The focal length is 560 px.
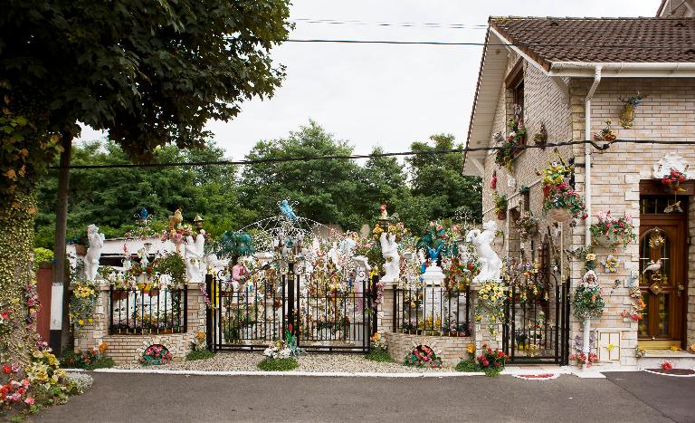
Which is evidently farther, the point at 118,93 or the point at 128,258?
the point at 128,258

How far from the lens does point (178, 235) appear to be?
1264cm

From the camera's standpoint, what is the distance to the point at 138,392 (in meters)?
8.16

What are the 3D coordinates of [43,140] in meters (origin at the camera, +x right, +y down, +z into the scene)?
(-4.02, -0.93, 7.46)

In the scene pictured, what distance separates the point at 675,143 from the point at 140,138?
9095mm

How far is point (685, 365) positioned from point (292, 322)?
22.2ft

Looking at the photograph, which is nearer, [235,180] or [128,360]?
[128,360]

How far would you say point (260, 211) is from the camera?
3678cm

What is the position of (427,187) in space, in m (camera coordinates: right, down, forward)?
(5.41, -1.59, 38.09)

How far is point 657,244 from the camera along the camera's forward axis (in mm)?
9758

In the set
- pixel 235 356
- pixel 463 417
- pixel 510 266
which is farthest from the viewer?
pixel 510 266

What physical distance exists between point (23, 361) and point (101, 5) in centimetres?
476

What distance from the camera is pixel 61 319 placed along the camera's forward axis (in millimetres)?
9758

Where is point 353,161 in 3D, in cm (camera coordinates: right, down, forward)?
(40, -342, 3875)

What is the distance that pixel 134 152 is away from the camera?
10539 millimetres

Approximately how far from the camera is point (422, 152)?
36.4 feet

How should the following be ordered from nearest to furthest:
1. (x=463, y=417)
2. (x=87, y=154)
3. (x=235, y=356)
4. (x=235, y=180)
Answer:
(x=463, y=417)
(x=235, y=356)
(x=87, y=154)
(x=235, y=180)

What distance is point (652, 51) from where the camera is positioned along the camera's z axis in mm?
9562

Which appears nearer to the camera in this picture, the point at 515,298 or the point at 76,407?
the point at 76,407

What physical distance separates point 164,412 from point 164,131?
192 inches

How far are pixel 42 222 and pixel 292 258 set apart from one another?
22.7 meters

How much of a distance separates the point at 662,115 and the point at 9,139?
32.0 feet

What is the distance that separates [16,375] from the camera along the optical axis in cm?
742
